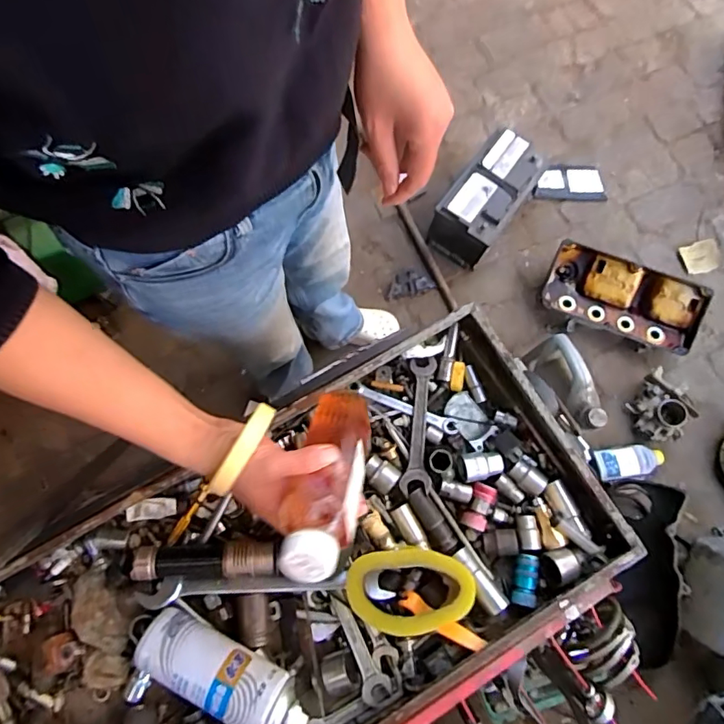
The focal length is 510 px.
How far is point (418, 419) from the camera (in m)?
0.64
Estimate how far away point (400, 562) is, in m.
0.54
